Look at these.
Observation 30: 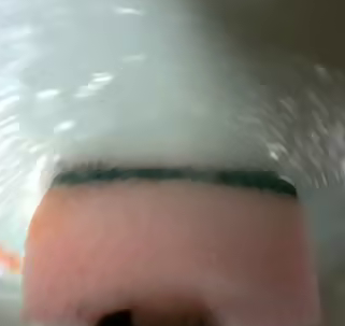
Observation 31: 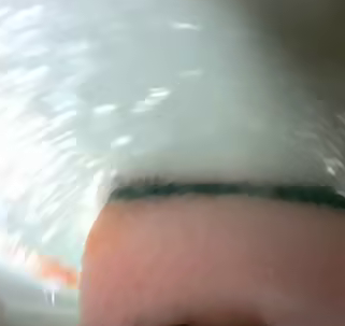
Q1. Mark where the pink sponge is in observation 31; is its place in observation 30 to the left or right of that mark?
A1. left

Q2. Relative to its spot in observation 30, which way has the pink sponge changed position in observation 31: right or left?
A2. right

